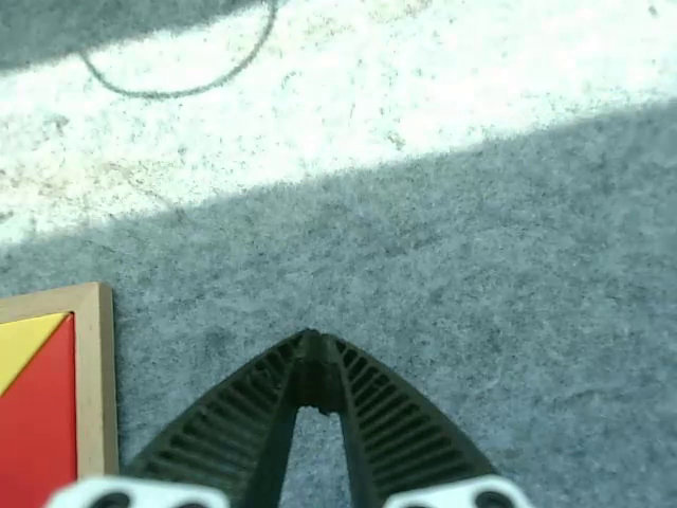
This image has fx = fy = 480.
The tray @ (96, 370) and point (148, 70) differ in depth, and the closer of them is the tray @ (96, 370).
